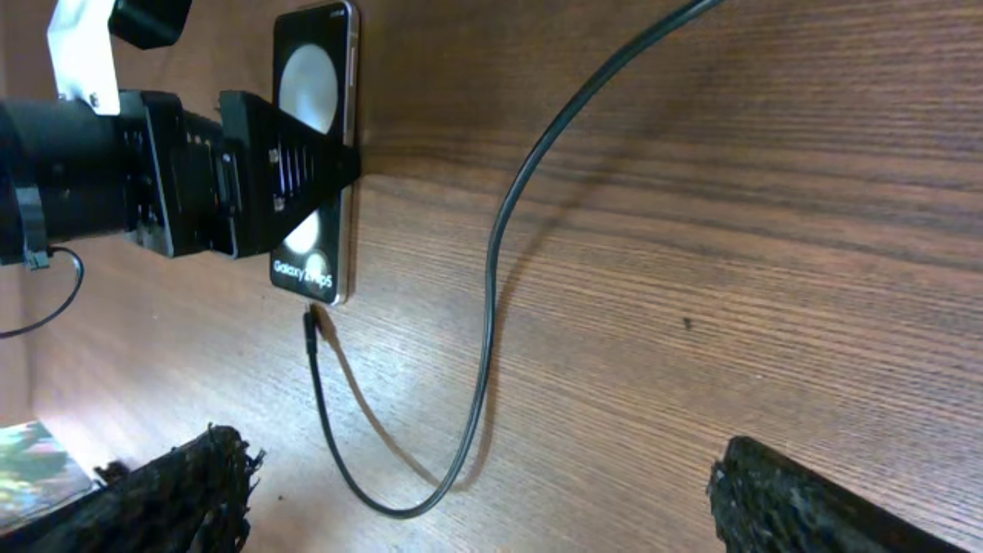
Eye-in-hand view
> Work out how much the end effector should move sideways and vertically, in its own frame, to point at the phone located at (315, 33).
3.8in to the left; 3.1in up
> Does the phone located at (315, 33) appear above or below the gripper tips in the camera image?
above
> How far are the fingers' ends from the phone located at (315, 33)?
approx 10.4in
